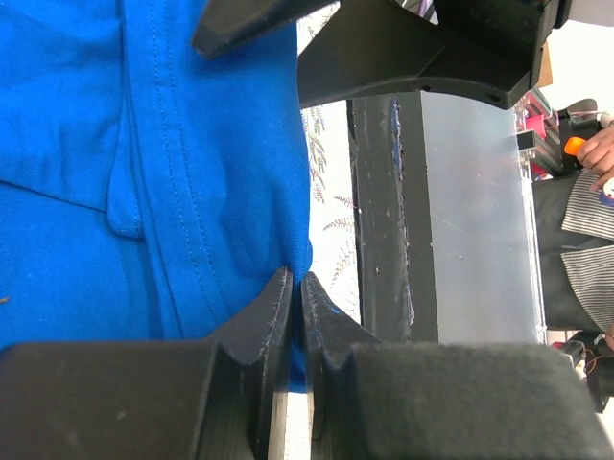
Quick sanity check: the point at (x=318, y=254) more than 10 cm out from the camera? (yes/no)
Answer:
Yes
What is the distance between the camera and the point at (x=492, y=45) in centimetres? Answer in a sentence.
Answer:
The depth is 15.4 cm.
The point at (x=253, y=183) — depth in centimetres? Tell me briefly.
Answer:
Roughly 15.0 cm.
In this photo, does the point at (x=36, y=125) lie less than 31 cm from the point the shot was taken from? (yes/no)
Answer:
Yes
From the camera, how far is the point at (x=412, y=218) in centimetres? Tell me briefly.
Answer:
35.8 cm.
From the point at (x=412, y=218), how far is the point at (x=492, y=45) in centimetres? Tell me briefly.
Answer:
Estimated: 21.6 cm.
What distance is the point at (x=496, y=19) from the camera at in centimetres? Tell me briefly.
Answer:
Roughly 13.9 cm from the viewpoint.
